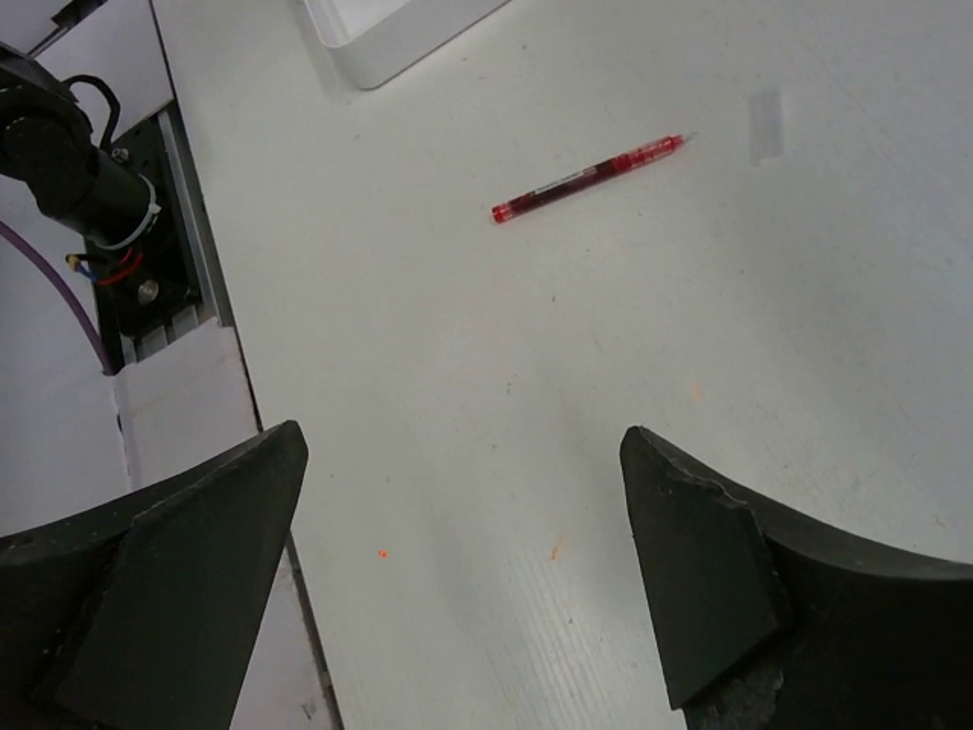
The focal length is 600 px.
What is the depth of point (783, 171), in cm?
31.4
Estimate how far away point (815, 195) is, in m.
0.30
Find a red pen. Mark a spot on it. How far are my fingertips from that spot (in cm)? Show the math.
Where the fingertips would meet: at (461, 440), depth: about 14.9 cm
Red pen: at (666, 145), depth: about 33.7 cm
Ahead = object depth - fingertip depth = 33.7 - 14.9 = 18.8 cm
Right of the fingertips: about 10.8 cm
Down from the fingertips: about -14.6 cm
Distance = sqrt(ahead^2 + right^2 + down^2) = sqrt(18.8^2 + 10.8^2 + (-14.6)^2) = 26.1 cm
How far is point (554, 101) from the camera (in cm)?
37.8
